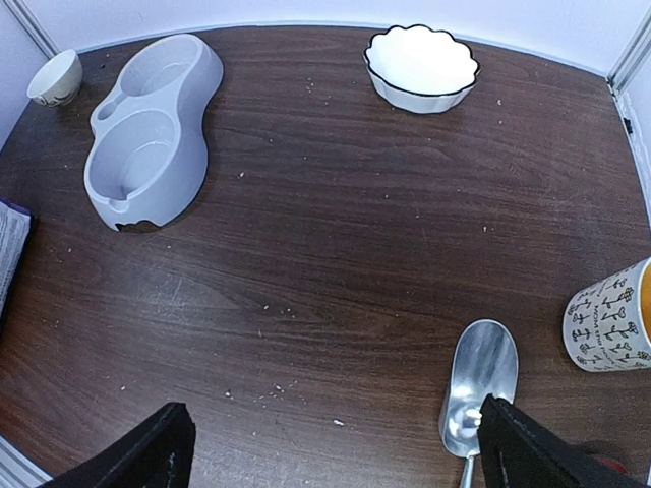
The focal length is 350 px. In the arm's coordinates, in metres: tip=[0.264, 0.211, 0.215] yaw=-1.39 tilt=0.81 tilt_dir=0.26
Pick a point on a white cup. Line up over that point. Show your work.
White cup: at (604, 332)
Going straight down, the gripper lands at: (356, 394)
Error right in the image ~ 0.206 m
Error up in the image ~ 0.024 m
Image right, in the arm's axes = (cos(yaw), sin(yaw)) = (cos(-1.39), sin(-1.39)) = (0.180, -0.984)
Image up, in the arm's axes = (-sin(yaw), cos(yaw)) = (0.984, 0.180)
Move = error right * image right + error up * image up = 0.206 * (0.180, -0.984) + 0.024 * (0.984, 0.180) = (0.061, -0.198) m
Goal = tip + move = (0.264, 0.211) + (0.061, -0.198) = (0.325, 0.013) m
Length of the move = sqrt(0.061**2 + (-0.198)**2) = 0.207 m
Already lined up (within 0.02 m)? 0.207 >= 0.02, so no
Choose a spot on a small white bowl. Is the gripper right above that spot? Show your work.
Small white bowl: at (421, 70)
Going straight down, the gripper lands at: (356, 394)
Error right in the image ~ 0.101 m
Error up in the image ~ 0.361 m
Image right, in the arm's axes = (cos(yaw), sin(yaw)) = (cos(-1.39), sin(-1.39)) = (0.180, -0.984)
Image up, in the arm's axes = (-sin(yaw), cos(yaw)) = (0.984, 0.180)
Move = error right * image right + error up * image up = 0.101 * (0.180, -0.984) + 0.361 * (0.984, 0.180) = (0.373, -0.034) m
Goal = tip + move = (0.264, 0.211) + (0.373, -0.034) = (0.637, 0.177) m
Length of the move = sqrt(0.373**2 + (-0.034)**2) = 0.375 m
Lined up (within 0.02 m)? 0.375 >= 0.02, so no
